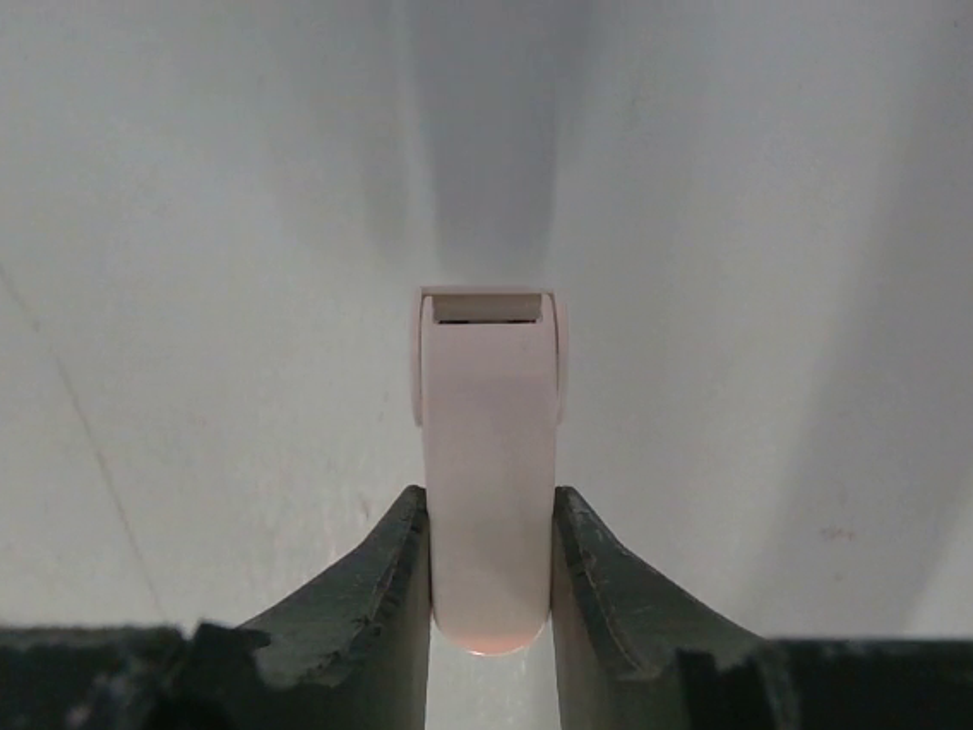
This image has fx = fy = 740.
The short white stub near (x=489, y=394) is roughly 0.9 inches across.
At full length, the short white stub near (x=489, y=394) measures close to 2.6 inches.
